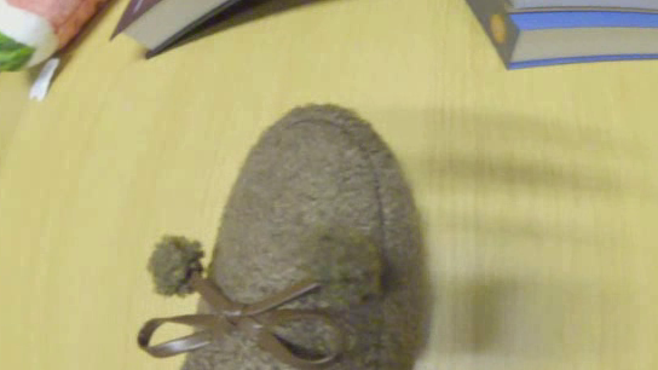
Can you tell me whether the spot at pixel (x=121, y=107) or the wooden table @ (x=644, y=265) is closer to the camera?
The wooden table @ (x=644, y=265)
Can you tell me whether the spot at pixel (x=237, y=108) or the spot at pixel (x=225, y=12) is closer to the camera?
The spot at pixel (x=237, y=108)
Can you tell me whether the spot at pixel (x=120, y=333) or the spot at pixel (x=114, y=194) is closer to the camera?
The spot at pixel (x=120, y=333)
